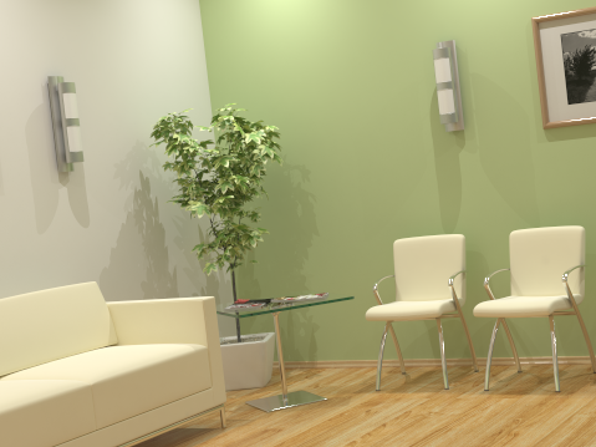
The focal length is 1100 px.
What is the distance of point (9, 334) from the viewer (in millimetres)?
5856

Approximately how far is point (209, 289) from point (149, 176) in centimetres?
98

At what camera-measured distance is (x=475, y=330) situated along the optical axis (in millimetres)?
7162

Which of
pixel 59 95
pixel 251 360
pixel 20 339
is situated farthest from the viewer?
pixel 251 360

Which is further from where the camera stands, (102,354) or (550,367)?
(550,367)

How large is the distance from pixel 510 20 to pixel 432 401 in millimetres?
2424

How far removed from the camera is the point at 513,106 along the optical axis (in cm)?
688

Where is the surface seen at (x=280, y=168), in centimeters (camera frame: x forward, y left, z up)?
(785, 12, 39)

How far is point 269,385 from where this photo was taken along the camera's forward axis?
7.40 meters

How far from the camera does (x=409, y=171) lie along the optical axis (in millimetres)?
7309

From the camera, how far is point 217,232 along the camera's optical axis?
748 cm

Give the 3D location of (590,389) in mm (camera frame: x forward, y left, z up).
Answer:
(6070, -1628, -923)

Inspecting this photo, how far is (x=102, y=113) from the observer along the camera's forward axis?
7.14 m

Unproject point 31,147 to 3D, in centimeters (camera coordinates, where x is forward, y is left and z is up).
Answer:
(661, 156, 45)

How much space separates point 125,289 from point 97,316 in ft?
2.65

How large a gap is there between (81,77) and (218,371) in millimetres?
2109

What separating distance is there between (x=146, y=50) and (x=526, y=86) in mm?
2586

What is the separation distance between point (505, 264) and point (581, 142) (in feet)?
3.05

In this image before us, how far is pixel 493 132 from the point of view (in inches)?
274

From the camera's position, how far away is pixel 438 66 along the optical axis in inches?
275

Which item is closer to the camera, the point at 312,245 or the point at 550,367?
the point at 550,367

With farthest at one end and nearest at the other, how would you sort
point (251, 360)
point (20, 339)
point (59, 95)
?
point (251, 360) > point (59, 95) > point (20, 339)

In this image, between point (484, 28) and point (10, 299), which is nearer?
point (10, 299)
